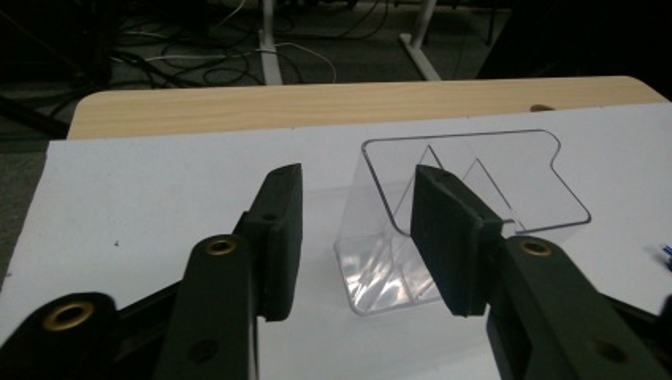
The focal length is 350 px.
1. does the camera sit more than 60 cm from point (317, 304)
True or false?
false
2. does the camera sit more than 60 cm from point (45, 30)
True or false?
true
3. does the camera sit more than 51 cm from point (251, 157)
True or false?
false
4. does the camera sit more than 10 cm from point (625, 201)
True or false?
true
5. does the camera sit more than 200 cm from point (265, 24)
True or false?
false
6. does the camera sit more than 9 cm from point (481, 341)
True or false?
true
